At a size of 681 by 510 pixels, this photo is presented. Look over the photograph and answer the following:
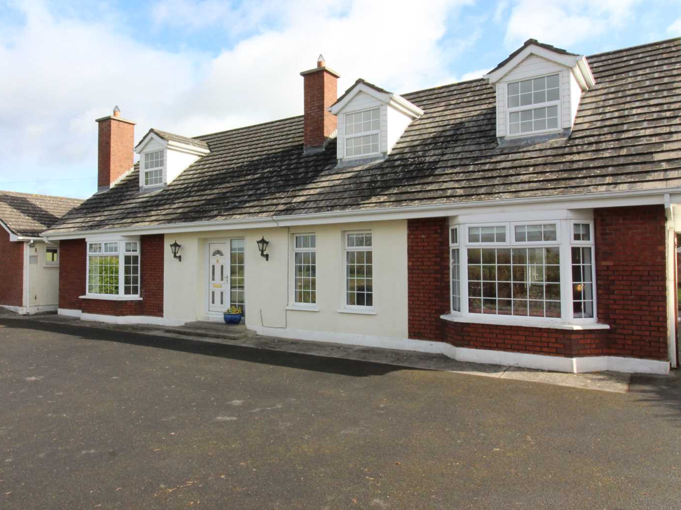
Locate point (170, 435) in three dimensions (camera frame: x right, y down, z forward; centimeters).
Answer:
(-198, 211, 587)

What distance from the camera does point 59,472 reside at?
4800 mm

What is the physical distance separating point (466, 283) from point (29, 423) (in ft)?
25.0

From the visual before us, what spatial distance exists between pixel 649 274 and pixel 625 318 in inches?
32.7

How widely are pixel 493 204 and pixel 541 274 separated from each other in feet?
4.93

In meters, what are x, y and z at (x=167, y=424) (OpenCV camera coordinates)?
(-2.16, 2.12, 6.29)

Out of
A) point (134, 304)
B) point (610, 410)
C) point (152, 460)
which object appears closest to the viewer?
point (152, 460)

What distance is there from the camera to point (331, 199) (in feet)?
39.6

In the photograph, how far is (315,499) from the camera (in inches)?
173

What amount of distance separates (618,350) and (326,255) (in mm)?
6052

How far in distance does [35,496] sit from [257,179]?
36.5 ft

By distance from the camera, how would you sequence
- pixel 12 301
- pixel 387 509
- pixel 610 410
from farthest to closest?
pixel 12 301 > pixel 610 410 > pixel 387 509

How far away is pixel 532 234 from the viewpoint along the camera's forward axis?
966 centimetres

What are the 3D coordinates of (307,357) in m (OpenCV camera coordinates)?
(-0.70, 2.10, 10.60)

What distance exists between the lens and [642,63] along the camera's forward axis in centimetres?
1178

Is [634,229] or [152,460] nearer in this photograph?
[152,460]

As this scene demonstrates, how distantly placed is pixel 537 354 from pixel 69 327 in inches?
504

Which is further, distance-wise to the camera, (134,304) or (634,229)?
(134,304)

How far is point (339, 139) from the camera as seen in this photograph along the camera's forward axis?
43.9 feet

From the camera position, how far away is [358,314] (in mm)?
11721

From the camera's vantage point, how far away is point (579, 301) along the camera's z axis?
950 centimetres

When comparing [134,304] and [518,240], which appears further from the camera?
[134,304]

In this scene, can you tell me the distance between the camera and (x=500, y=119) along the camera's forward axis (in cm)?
1126
